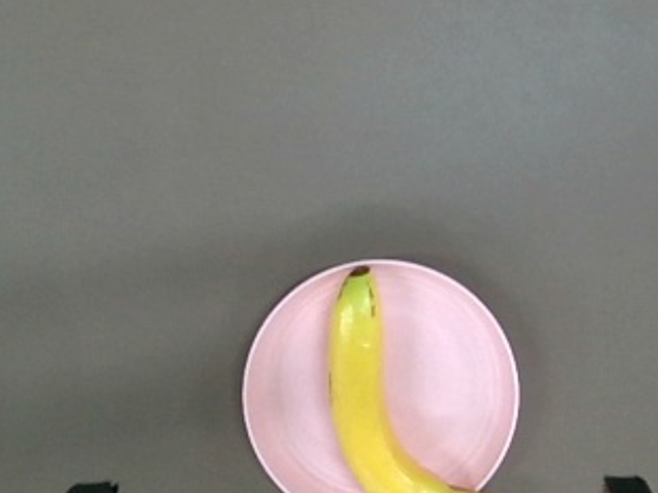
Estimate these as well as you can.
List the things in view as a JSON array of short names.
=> ["banana", "pink plate", "grey surface", "dark gripper tips"]
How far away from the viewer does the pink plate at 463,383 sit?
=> It's 604 mm away.
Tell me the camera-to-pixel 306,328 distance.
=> Around 606 mm.
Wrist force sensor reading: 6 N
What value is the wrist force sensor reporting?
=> 6 N
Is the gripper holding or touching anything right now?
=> No, the gripper does not appear to be holding or touching anything.
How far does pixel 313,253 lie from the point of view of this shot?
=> Around 609 mm.
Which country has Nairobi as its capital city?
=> Kenya
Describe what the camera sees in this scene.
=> A yellow banana with a greenish tip rests on a round pink plate. The plate sits on a plain grey surface that is otherwise mostly empty. Small dark parts, likely the gripper's fingertips, show at the bottom left and bottom right edges.
